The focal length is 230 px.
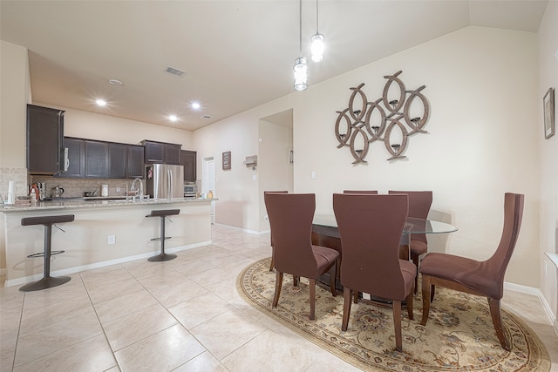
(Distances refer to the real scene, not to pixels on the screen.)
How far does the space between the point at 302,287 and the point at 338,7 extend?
2.96 m

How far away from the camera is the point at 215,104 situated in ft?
16.7

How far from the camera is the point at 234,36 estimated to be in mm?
2754

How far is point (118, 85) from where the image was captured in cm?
407

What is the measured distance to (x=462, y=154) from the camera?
8.70 ft

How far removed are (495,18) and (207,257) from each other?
451cm

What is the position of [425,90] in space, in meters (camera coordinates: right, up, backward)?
(1.88, 1.23, -2.90)

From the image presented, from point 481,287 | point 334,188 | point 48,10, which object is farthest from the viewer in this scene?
point 334,188

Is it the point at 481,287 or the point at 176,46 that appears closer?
the point at 481,287

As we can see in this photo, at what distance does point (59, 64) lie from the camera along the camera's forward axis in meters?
3.37

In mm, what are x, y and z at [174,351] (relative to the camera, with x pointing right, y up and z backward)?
(-695, -1104, -1504)

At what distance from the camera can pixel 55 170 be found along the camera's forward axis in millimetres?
3275

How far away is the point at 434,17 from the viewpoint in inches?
96.9

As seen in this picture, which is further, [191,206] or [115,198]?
[115,198]

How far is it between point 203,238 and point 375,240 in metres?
3.39

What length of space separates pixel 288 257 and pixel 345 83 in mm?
3031

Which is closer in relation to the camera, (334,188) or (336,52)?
(336,52)

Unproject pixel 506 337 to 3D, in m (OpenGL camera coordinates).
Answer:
(1.59, -1.06, -1.58)

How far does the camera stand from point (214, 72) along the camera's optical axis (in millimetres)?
3658

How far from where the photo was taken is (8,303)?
212 cm

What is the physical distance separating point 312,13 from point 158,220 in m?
3.55

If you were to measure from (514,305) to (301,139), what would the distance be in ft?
11.4

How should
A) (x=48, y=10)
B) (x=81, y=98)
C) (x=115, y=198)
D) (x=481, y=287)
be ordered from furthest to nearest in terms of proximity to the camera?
(x=115, y=198)
(x=81, y=98)
(x=48, y=10)
(x=481, y=287)
